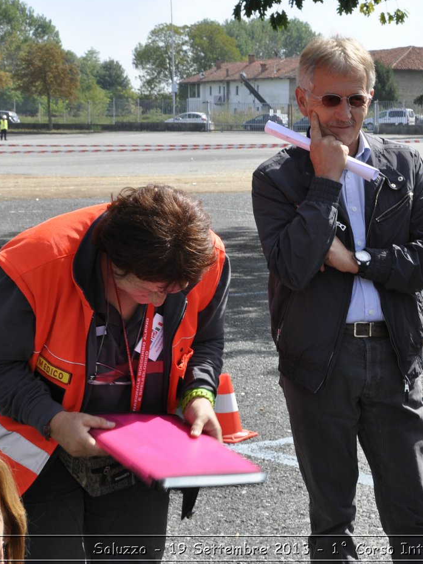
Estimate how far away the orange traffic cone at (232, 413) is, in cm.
286.9
